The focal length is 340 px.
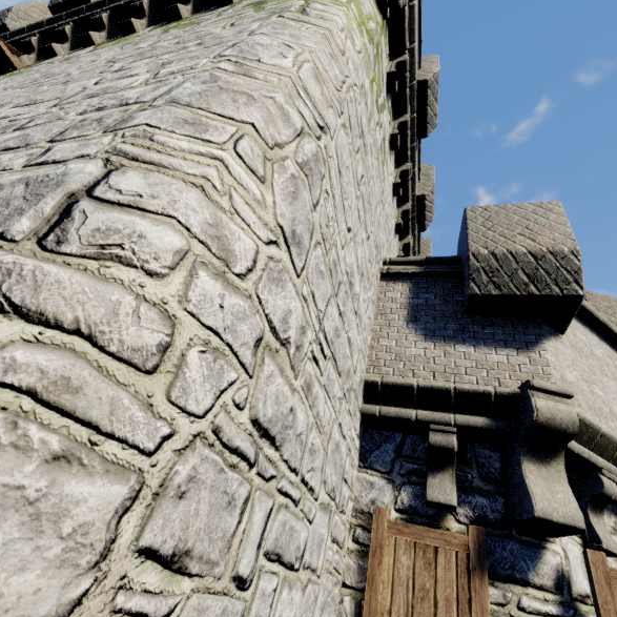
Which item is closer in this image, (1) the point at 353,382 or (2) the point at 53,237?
(2) the point at 53,237

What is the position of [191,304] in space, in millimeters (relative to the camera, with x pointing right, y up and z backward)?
(-454, 15, -1324)

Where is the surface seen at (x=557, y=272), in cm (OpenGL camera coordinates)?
(328, 47, -436)

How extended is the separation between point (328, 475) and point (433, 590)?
179 centimetres

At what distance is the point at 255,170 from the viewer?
185 cm

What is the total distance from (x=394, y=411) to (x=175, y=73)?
13.3ft

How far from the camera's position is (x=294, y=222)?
6.82ft

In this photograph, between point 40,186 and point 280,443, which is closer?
point 40,186

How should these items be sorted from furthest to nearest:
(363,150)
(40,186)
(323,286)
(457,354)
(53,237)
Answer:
1. (457,354)
2. (363,150)
3. (323,286)
4. (40,186)
5. (53,237)

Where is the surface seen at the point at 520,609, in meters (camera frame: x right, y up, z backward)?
(2.02, -2.86, -3.07)

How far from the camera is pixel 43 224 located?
1.24 metres

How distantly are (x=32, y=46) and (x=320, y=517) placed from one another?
1059cm

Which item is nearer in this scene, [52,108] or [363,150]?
[52,108]

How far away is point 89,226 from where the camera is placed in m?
1.27

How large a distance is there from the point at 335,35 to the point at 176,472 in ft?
13.1

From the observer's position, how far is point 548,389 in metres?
3.69

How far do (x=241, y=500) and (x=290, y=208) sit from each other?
157cm

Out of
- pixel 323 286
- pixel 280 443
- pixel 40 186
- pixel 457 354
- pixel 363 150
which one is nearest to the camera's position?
pixel 40 186

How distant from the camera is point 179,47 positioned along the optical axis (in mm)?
3471

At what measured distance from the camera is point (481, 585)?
3194 mm

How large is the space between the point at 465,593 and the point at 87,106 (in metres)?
5.32

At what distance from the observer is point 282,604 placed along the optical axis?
2010 mm

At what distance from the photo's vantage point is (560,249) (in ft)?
14.6
